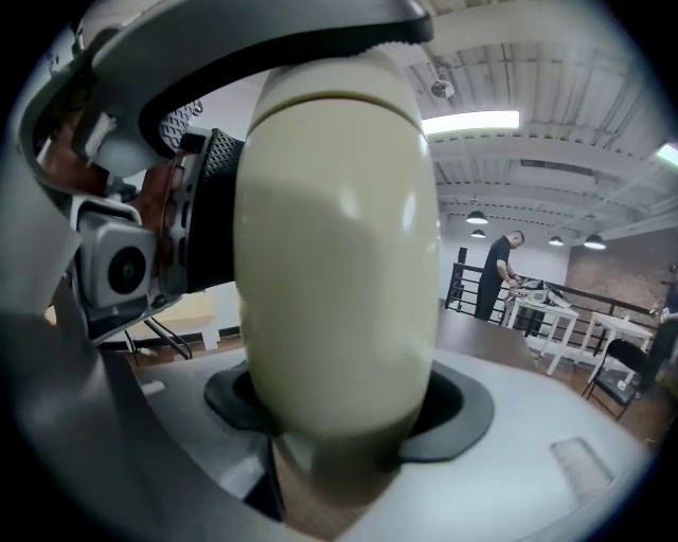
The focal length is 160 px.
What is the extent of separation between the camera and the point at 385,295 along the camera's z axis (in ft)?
0.132

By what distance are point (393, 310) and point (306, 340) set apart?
24 mm

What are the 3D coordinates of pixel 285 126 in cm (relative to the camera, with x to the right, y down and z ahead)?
(-1.8, -4.3, 3.7)

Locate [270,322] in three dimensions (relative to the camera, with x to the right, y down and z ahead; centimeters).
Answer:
(-2.1, 1.5, 4.2)

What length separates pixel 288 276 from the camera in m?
0.039

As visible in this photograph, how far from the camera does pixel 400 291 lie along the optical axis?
0.042m

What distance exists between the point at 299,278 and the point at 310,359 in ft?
0.074

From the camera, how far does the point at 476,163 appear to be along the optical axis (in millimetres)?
2251

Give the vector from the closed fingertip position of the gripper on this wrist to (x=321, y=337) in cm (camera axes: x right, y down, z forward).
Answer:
(0.1, -3.6, -6.7)

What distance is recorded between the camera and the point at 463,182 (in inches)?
124.91

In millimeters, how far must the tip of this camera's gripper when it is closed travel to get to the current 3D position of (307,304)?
81

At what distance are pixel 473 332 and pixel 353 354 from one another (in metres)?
0.911

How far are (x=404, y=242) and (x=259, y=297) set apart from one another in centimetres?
4.4

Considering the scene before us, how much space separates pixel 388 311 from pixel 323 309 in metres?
0.017

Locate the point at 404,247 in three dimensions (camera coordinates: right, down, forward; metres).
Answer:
(0.016, -0.006, 0.041)

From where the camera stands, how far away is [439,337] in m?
0.604

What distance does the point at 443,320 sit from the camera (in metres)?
0.775

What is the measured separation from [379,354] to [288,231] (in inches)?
1.62

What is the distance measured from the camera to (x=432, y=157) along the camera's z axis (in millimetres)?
2156

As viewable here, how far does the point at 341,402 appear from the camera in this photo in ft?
0.136
